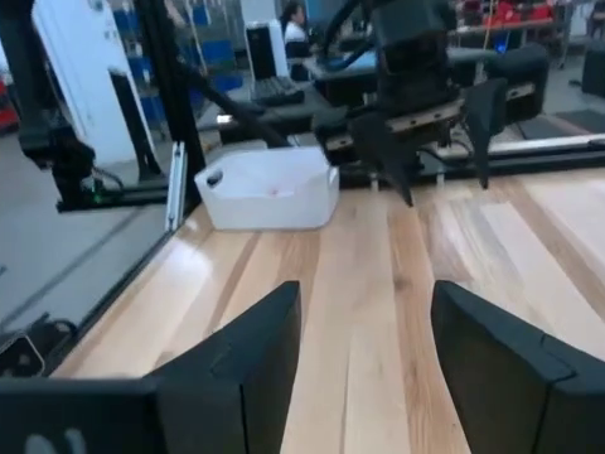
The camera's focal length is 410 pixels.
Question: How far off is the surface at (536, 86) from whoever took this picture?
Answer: 12.0 inches.

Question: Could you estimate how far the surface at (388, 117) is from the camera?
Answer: 13.0 inches.

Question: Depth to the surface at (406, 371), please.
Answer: 12.7 inches.

